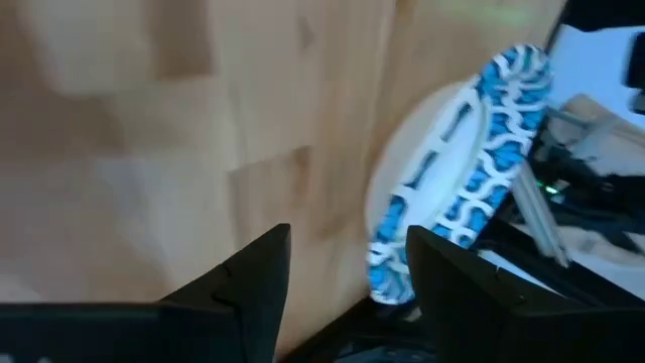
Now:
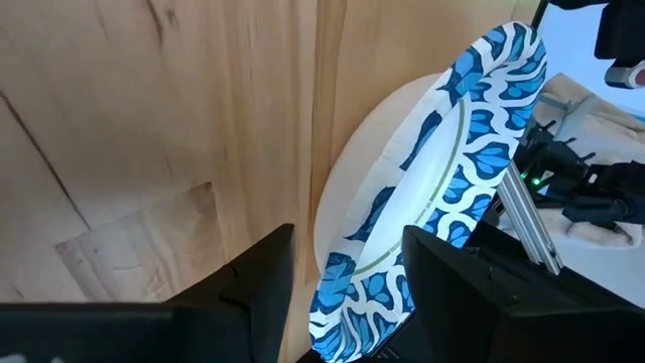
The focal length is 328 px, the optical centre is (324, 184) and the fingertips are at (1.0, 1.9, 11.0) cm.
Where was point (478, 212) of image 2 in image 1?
[494, 200]
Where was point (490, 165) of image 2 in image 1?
[506, 160]
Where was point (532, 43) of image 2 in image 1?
[541, 61]
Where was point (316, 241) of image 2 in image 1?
[369, 208]
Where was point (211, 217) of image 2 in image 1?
[306, 170]
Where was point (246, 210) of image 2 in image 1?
[326, 169]
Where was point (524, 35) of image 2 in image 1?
[532, 54]
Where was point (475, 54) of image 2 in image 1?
[495, 65]
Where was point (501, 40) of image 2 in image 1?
[514, 57]
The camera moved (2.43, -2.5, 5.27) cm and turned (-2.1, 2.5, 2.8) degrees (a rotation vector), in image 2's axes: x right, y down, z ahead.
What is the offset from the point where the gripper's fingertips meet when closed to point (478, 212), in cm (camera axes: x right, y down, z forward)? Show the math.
Match in image 1: (494, 200)
Lens distortion: small
With the camera's turn undone = (494, 200) rotated by (2.1, -2.5, -2.8) degrees = (476, 180)
Shift in y = 180 - 212 = -32 px
Pixels from centre = 180 - 184 = -4 px
Depth = (focal length * move down - pixels from centre * move ahead) / shift = (328 * (-2.5) - (-4) * 5.27) / (-32) = (-820 - (-21.08)) / (-32) = -798.92 / (-32) = 25.0 cm
Right of the camera = (x - centre x) * depth / focal length = (478 - 324) * 25.0 / 328 = 11.7 cm
Down from the camera = (y - centre y) * depth / focal length = (212 - 184) * 25.0 / 328 = 2.1 cm
From the fingertips = (right, down, depth) - fingertips = (11.7, 2.1, 25.0) - (1.0, 1.9, 11.0) = (10.7, 0.2, 14.0) cm
Between the fingers? no
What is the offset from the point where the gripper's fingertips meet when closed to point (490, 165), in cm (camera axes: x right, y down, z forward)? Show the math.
Match in image 1: (506, 160)
Lens distortion: small
With the camera's turn undone = (506, 160) rotated by (2.1, -2.5, -2.8) degrees = (487, 140)
Shift in y = 140 - 165 = -25 px
Pixels from centre = 140 - 184 = -44 px
Depth = (focal length * move down - pixels from centre * move ahead) / shift = (328 * (-2.5) - (-44) * 5.27) / (-25) = (-820 - (-231.88)) / (-25) = -588.12 / (-25) = 23.5 cm
Right of the camera = (x - centre x) * depth / focal length = (490 - 324) * 23.5 / 328 = 11.9 cm
Down from the camera = (y - centre y) * depth / focal length = (165 - 184) * 23.5 / 328 = -1.4 cm
From the fingertips = (right, down, depth) - fingertips = (11.9, -1.4, 23.5) - (1.0, 1.9, 11.0) = (10.9, -3.3, 12.5) cm
Between the fingers? no
